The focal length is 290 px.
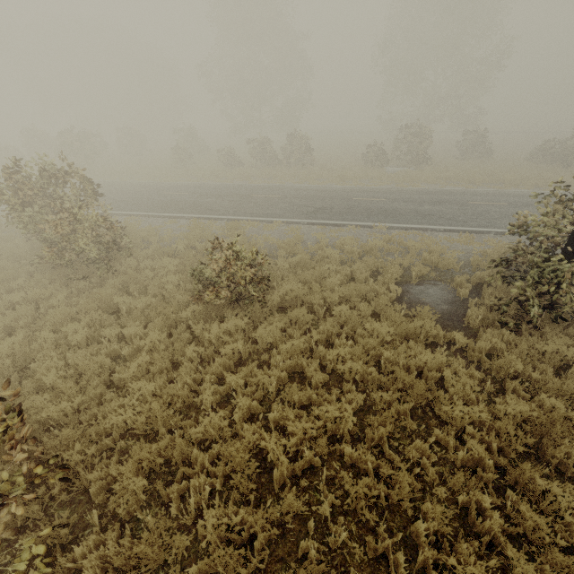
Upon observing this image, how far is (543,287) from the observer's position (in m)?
6.04

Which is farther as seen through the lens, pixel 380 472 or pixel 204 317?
pixel 204 317

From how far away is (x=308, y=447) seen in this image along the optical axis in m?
4.75

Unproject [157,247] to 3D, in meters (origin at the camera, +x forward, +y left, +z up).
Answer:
(11.02, 4.98, 1.53)

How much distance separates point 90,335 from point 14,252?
6.82 metres

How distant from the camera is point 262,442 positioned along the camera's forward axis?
4.25 meters

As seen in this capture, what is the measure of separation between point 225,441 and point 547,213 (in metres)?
8.07

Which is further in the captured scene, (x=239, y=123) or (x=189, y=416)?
(x=239, y=123)

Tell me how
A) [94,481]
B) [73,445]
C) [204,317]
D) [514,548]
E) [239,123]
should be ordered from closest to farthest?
[514,548] → [94,481] → [73,445] → [204,317] → [239,123]

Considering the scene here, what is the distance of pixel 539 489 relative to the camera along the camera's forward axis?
12.5ft

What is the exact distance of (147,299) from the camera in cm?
807

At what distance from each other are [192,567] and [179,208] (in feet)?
48.5

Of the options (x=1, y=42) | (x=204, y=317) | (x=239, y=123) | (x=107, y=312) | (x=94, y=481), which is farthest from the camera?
(x=1, y=42)

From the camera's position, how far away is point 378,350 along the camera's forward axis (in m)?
6.26

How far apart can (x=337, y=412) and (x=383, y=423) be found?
33.7 inches

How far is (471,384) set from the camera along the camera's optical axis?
5.32 m

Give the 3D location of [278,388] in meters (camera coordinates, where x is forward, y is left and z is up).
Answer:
(5.78, 0.17, -2.05)

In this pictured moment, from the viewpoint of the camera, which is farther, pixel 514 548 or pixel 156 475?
pixel 156 475

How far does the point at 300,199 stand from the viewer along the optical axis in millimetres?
15984

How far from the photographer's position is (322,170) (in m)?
23.4
